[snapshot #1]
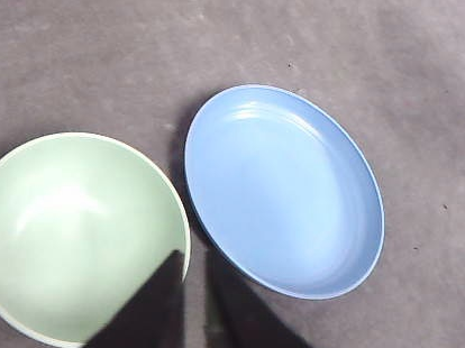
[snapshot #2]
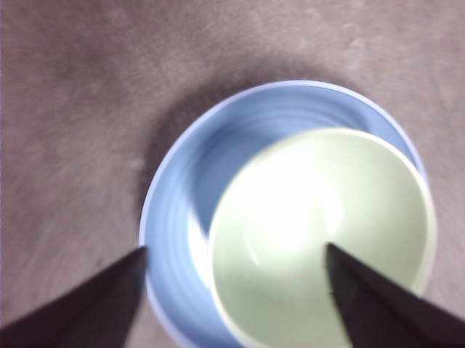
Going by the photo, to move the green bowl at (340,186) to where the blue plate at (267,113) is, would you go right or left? left
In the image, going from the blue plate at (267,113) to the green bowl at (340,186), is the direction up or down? down
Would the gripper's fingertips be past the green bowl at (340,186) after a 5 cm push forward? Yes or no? no
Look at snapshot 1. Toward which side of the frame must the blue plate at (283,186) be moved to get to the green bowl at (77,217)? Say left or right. left
